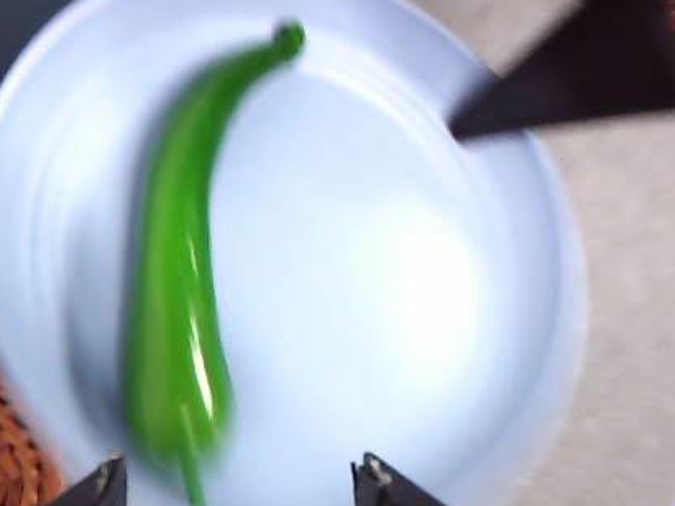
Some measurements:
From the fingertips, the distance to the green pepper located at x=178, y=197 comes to 0.14 metres.
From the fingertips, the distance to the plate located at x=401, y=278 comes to 0.22 metres.
